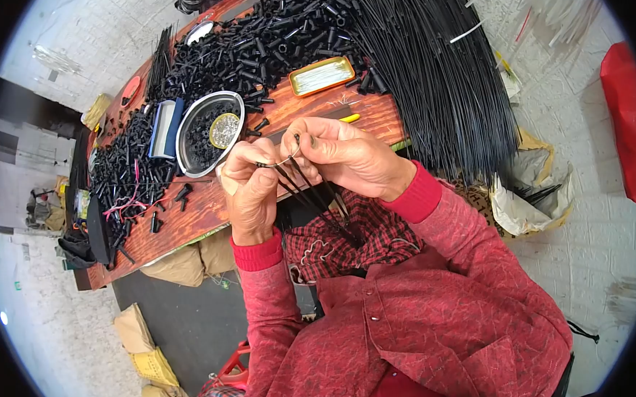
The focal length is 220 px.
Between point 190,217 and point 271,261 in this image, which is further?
point 190,217

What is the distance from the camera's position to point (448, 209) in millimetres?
259

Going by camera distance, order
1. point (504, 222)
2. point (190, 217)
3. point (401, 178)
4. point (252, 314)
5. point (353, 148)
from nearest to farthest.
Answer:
1. point (353, 148)
2. point (401, 178)
3. point (252, 314)
4. point (504, 222)
5. point (190, 217)

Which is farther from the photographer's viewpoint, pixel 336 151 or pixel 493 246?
pixel 493 246

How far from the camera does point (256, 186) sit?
0.20m

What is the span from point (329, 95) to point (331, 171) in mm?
290

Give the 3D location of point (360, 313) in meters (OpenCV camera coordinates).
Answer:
(0.057, 0.158, 0.271)

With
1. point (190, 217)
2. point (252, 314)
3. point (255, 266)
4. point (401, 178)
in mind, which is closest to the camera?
point (401, 178)

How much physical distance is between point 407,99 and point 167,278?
125.7 cm

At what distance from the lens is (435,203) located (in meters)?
0.26

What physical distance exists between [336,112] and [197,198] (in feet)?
1.31

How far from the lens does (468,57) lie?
0.34 metres

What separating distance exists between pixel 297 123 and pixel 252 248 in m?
0.17

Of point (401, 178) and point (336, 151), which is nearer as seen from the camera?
point (336, 151)

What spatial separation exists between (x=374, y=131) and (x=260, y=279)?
0.35m

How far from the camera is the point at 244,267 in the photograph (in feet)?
0.95

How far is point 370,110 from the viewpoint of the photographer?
1.447ft

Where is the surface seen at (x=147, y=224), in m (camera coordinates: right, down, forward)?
(-0.555, 0.089, 0.565)

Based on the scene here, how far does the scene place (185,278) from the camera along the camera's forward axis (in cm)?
96.3

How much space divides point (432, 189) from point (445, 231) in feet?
0.23

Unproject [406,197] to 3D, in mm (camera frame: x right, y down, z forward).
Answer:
(103, 0, 246)

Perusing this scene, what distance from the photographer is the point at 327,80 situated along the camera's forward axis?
0.46 metres

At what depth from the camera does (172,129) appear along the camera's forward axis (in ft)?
1.55
